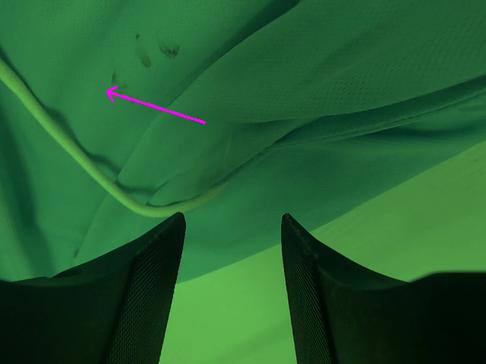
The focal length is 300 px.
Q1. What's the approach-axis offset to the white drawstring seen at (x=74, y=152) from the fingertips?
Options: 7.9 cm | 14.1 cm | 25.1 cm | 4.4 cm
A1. 4.4 cm

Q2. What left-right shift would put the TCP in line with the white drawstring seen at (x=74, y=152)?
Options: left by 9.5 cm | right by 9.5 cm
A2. left by 9.5 cm

